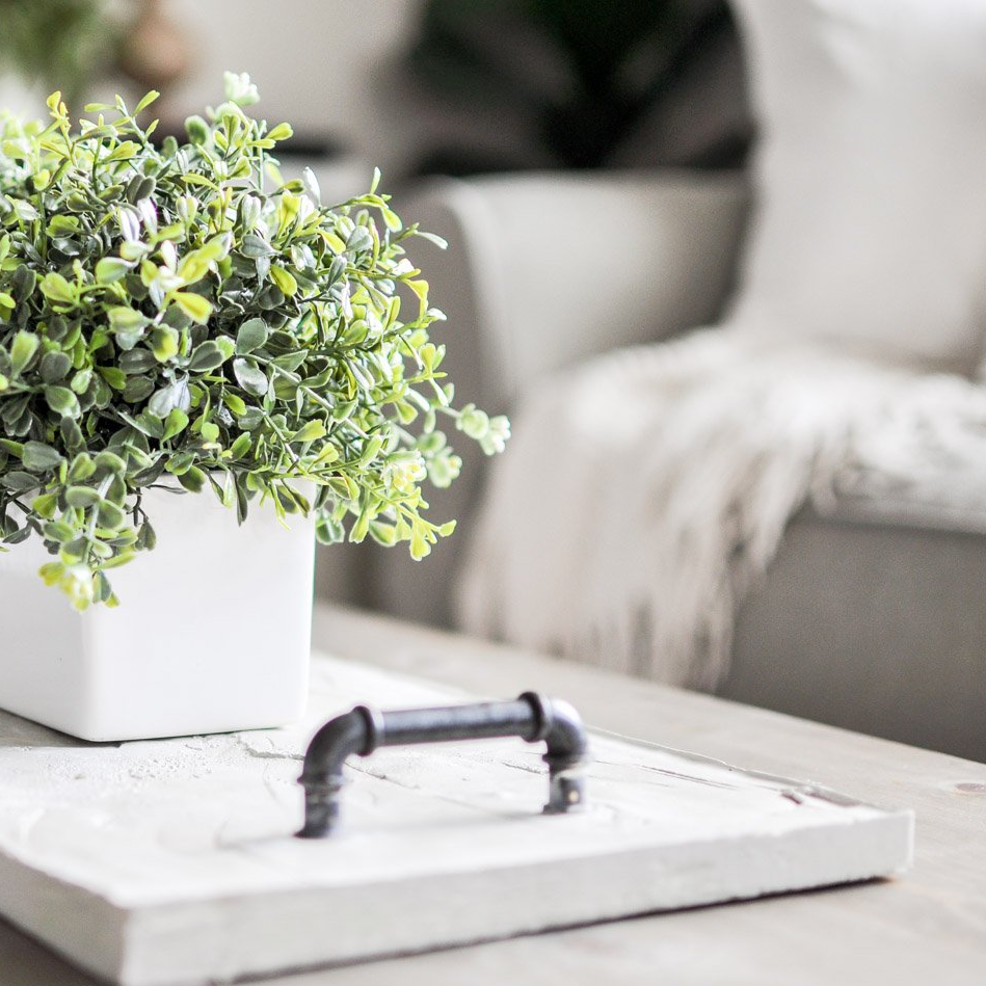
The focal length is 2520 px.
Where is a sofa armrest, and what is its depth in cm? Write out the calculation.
Pixel: (543, 314)
Opposite edges: (335, 597), (659, 174)
Apparent size = sqrt((659 - 335)^2 + (597 - 174)^2) = 533 px
Real size ≈ 58.9 cm
Depth = focal length * real size / apparent size = 2520 * 58.9 / 533 = 278.5 cm
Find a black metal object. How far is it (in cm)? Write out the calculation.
Pixel: (436, 731)
Opposite edges: (305, 760), (583, 731)
Apparent size = sqrt((583 - 305)^2 + (760 - 731)^2) = 280 px
Real size ≈ 12.6 cm
Depth = focal length * real size / apparent size = 2520 * 12.6 / 280 = 113.4 cm
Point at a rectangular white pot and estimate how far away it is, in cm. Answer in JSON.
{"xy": [95, 658], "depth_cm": 128.6}
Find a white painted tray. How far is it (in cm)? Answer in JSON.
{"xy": [209, 804], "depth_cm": 116.3}
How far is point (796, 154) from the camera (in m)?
2.770
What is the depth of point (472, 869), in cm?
106.7
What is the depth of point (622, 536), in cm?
237.2
